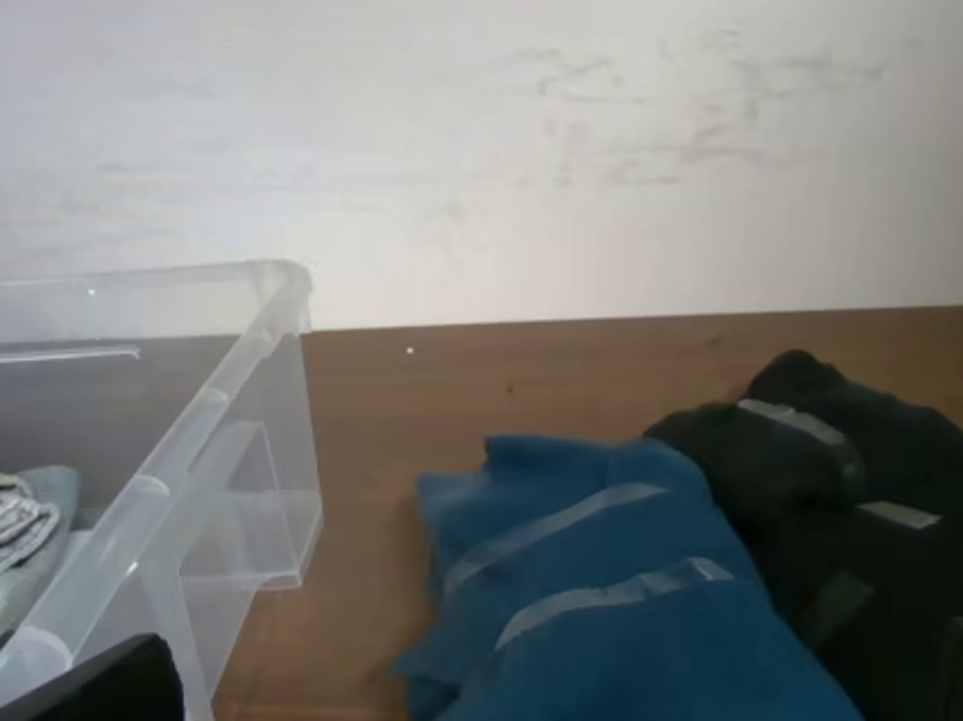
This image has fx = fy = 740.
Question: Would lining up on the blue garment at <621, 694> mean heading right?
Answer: Yes.

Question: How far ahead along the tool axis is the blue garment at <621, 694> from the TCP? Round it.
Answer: ~0.08 m.

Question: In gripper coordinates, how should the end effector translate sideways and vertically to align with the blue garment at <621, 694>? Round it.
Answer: Right: 0.03 m / down: 0.08 m.

